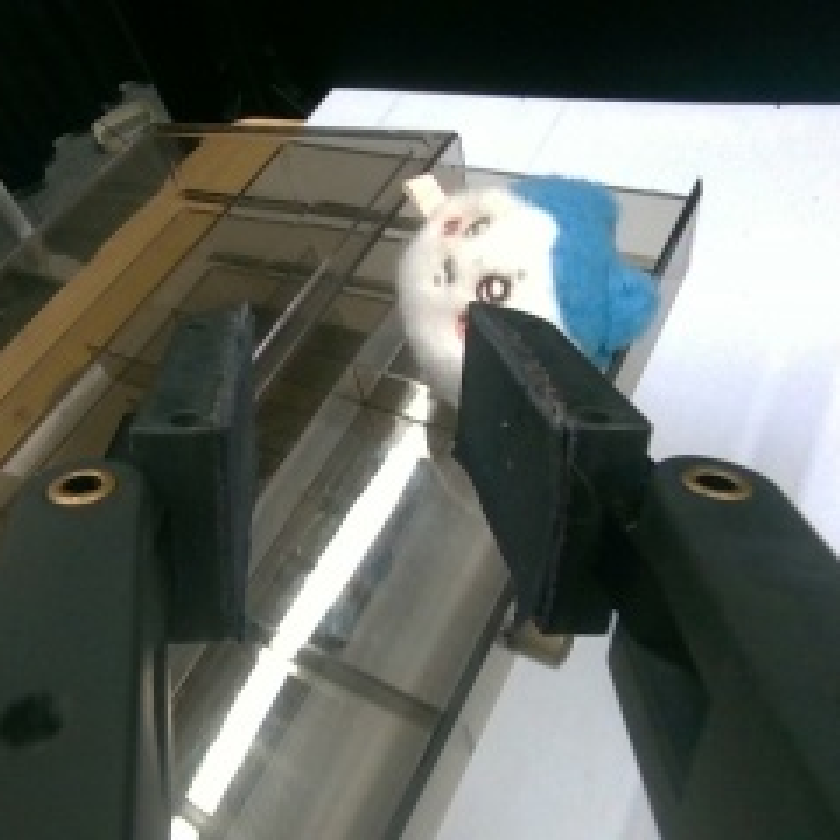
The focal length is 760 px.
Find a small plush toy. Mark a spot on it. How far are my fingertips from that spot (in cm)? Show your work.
Where the fingertips would meet: at (352, 387), depth ≈ 10.8 cm
Small plush toy: at (512, 246), depth ≈ 17.4 cm
Ahead = object depth − fingertip depth = 17.4 − 10.8 = 6.6 cm
Right of the fingertips ≈ 4.0 cm
Down from the fingertips ≈ -3.5 cm
Distance = √(ahead² + right² + down²) = √(6.6² + 4.0² + (-3.5)²) = 8.5 cm
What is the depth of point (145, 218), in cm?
29.9
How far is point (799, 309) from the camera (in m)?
0.28
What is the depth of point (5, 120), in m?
1.86
